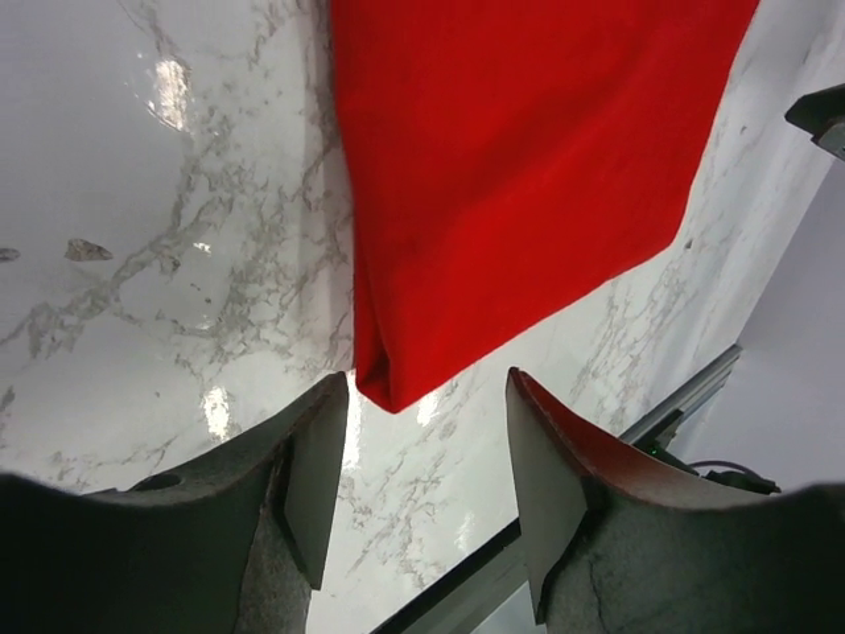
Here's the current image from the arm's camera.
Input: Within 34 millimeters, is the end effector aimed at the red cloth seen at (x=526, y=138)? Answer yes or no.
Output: No.
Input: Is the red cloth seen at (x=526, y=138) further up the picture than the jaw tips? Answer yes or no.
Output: Yes.
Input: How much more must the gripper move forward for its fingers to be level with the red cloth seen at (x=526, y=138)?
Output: 8.2 centimeters.
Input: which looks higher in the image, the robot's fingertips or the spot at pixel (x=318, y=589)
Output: The robot's fingertips.
